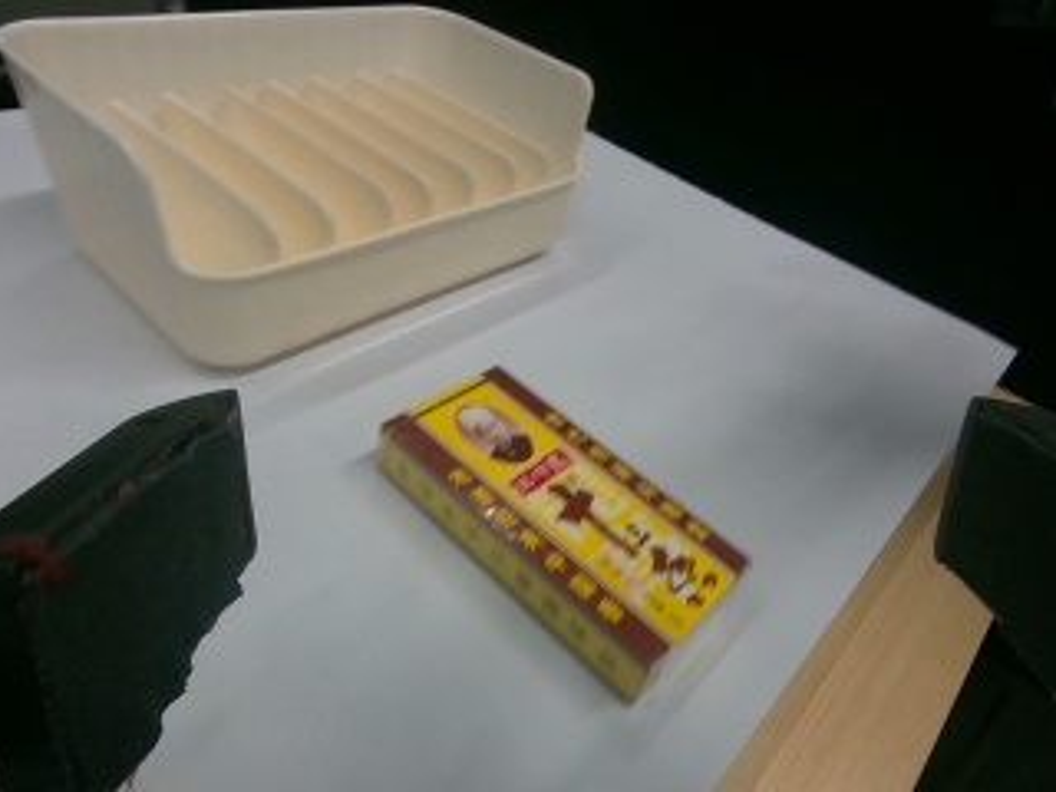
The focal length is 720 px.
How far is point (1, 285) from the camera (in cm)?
30.0
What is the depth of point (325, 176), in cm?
31.0
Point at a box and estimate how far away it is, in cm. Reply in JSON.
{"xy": [565, 526], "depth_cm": 22.9}
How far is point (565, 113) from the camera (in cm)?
37.9
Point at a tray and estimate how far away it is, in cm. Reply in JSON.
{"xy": [226, 305], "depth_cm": 25.7}
